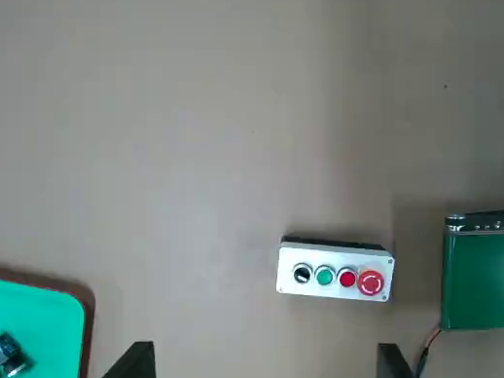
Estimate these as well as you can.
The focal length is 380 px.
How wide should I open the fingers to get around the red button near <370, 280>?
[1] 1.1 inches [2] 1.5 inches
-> [2]
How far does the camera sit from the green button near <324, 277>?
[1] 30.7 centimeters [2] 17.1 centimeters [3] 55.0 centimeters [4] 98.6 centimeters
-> [3]
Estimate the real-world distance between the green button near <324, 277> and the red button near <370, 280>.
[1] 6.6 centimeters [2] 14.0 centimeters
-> [1]
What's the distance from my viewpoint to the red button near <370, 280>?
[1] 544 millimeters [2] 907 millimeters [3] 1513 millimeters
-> [1]
